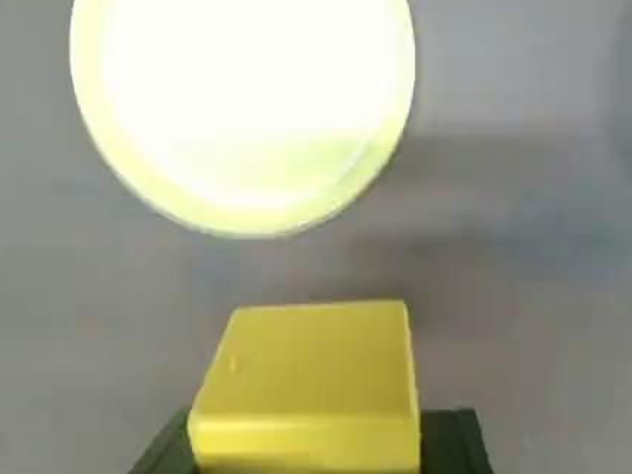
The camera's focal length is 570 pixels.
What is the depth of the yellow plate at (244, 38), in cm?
30.6
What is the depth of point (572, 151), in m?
0.327
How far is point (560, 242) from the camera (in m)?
0.340
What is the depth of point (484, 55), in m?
0.314
